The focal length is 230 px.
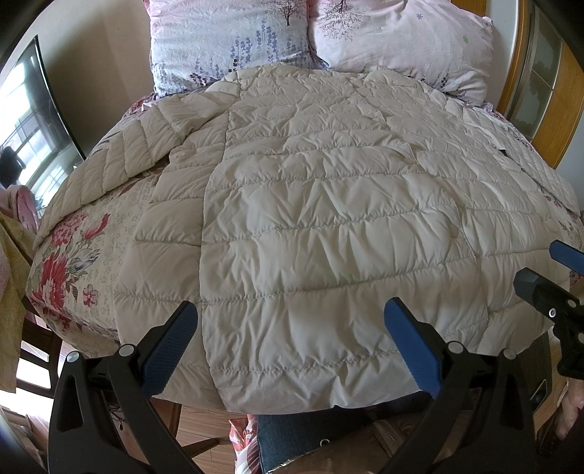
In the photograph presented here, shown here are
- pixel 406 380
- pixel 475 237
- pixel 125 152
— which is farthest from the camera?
pixel 125 152

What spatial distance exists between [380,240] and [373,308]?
0.046 meters

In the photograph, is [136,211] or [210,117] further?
[210,117]

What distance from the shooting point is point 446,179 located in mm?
185

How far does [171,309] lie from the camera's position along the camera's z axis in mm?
138

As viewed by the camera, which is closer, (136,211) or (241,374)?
(241,374)

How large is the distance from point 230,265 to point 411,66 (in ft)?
1.789

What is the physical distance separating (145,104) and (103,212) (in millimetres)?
383

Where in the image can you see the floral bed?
[69,263]

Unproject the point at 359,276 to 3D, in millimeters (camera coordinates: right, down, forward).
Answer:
(43, 25, 134)

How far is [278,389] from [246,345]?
36 millimetres

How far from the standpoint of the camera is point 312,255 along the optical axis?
143 mm

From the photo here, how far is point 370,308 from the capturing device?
0.124m

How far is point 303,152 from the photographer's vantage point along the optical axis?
200mm

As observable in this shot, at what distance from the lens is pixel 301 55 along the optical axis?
372 millimetres

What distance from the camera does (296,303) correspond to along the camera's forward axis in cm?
13.1

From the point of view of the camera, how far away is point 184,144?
23.8cm

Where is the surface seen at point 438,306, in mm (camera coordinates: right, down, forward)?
(96, 45, 117)
